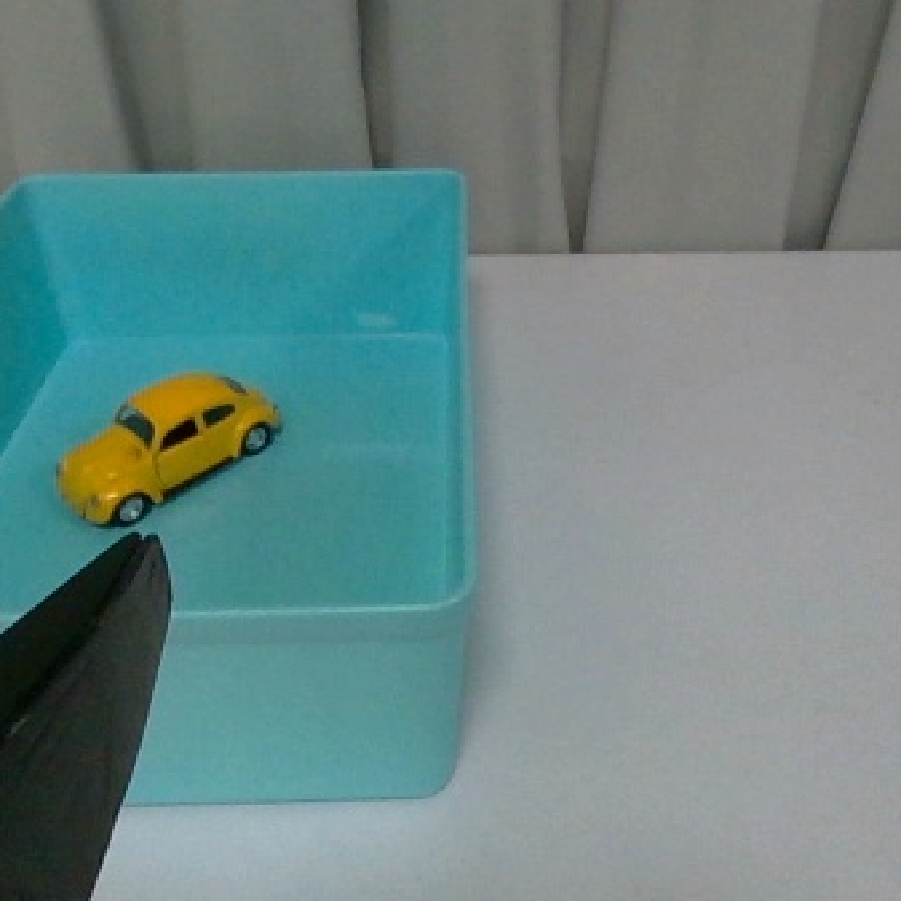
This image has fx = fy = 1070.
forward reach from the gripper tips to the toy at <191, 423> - 0.302 m
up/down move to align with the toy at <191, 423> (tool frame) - down by 0.203 m
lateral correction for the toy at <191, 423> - left
